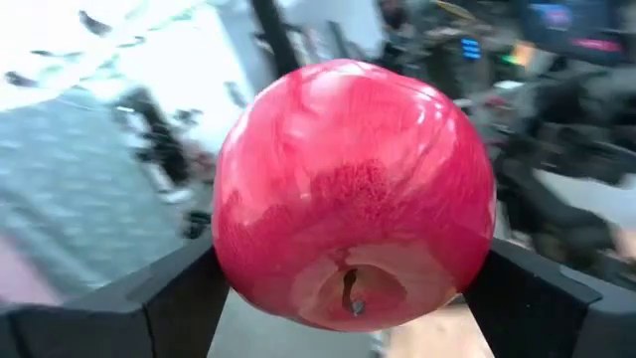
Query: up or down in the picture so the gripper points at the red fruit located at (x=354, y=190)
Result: up
